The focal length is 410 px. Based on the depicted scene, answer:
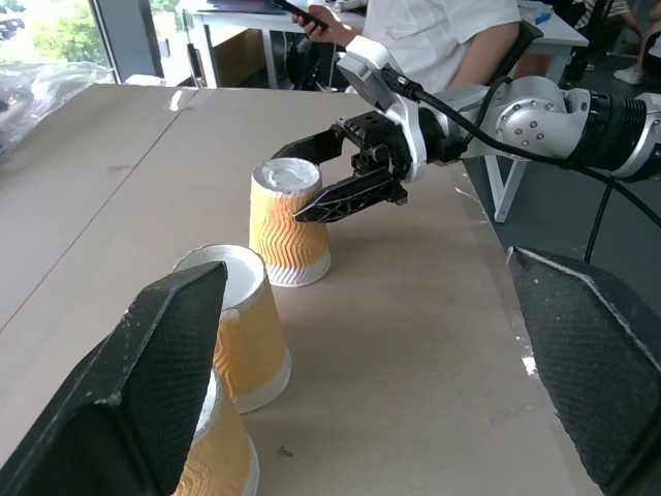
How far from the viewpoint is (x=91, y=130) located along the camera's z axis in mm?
538

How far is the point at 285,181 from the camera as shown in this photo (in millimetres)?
288

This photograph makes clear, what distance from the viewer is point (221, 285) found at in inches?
4.03

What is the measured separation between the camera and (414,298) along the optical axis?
1.066 ft

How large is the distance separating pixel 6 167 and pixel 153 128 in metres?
0.173

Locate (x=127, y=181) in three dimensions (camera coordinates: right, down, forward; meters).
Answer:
(-0.224, -0.077, 0.445)

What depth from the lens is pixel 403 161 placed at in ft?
0.952

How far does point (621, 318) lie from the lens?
64 mm

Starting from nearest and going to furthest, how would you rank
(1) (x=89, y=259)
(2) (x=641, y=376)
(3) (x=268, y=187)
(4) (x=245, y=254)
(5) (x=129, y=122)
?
1. (2) (x=641, y=376)
2. (4) (x=245, y=254)
3. (3) (x=268, y=187)
4. (1) (x=89, y=259)
5. (5) (x=129, y=122)

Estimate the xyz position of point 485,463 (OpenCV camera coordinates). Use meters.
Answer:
(0.088, 0.121, 0.230)

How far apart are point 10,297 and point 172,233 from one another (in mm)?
132

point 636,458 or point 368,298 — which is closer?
point 636,458

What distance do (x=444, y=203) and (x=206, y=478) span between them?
1.133 ft

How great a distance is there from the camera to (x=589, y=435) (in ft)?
0.237

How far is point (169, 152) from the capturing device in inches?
19.53

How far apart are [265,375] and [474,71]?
98.9 centimetres

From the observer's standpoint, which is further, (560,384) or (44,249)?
(44,249)

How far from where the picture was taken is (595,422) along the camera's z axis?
0.070 meters

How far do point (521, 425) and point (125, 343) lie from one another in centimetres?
25.4

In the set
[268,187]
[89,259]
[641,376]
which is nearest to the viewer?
[641,376]

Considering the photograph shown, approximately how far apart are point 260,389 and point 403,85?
0.715 ft

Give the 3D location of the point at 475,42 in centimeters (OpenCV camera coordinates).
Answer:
(34.4, -49.8, 96.3)

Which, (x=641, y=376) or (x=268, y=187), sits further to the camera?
(x=268, y=187)
